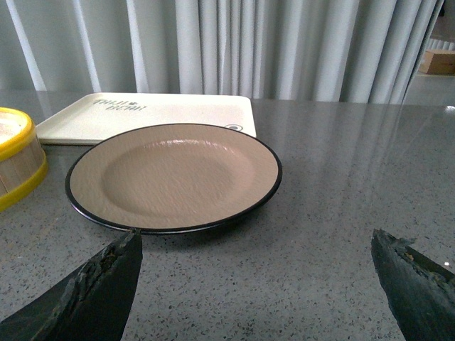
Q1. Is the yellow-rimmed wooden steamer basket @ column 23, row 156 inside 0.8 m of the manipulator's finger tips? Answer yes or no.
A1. yes

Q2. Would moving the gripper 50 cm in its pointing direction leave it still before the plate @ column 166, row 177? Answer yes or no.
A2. no

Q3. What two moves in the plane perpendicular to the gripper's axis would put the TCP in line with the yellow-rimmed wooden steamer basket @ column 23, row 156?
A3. 0.245 m left, then 0.075 m down

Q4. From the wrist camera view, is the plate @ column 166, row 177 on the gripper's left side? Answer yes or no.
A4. yes

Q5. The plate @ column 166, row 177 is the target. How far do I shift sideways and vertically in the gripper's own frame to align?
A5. 0.080 m left, then 0.100 m down

